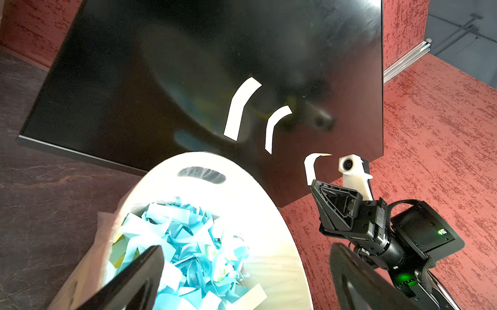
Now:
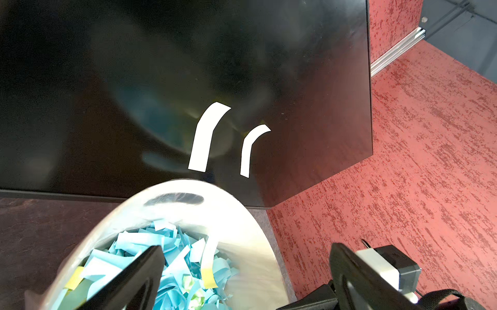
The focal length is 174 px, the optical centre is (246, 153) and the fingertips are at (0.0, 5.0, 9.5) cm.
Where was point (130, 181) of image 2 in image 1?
[162, 157]
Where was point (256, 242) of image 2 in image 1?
[275, 228]
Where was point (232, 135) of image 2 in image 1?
[255, 120]
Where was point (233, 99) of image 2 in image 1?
[264, 76]
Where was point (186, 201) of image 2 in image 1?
[210, 180]
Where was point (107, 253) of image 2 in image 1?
[140, 218]
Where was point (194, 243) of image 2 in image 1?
[216, 219]
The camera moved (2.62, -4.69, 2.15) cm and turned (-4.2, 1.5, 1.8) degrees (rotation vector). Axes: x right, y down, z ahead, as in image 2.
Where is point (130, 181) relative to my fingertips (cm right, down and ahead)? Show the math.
Same point in image 1: (162, 157)
Lens distortion: small
Without the rotation = (162, 157) rotated by (4.2, -1.5, -1.8) degrees = (156, 147)
Shift in y = 147 - 181 = -34 px
Pixels from centre = 147 - 153 = -6 px
Depth = (focal length · move down - pixels from centre · move ahead) / shift = (174 · (-4.69) - (-6) · 2.15) / (-34) = (-816.06 - (-12.9)) / (-34) = -803.16 / (-34) = 23.6 cm
Right of the camera ≈ -15.7 cm
Down from the camera ≈ 3.6 cm
Offset = (right, down, depth) - fingertips = (-15.7, 3.6, 23.6) - (0.0, 5.0, 9.5) = (-15.7, -1.4, 14.1) cm
Between the fingers? no
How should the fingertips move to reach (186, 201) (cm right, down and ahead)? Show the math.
Same point in image 1: (210, 180)
Lens distortion: small
Without the rotation = (210, 180) rotated by (4.2, -1.5, -1.8) degrees = (206, 168)
Shift in y = 168 - 201 = -33 px
Pixels from centre = 168 - 153 = 15 px
Depth = (focal length · move down - pixels from centre · move ahead) / shift = (174 · (-4.69) - 15 · 2.15) / (-33) = (-816.06 - 32.25) / (-33) = -848.31 / (-33) = 25.7 cm
Right of the camera ≈ -8.9 cm
Down from the camera ≈ 6.6 cm
Offset = (right, down, depth) - fingertips = (-8.9, 6.6, 25.7) - (0.0, 5.0, 9.5) = (-8.9, 1.6, 16.2) cm
Between the fingers? no
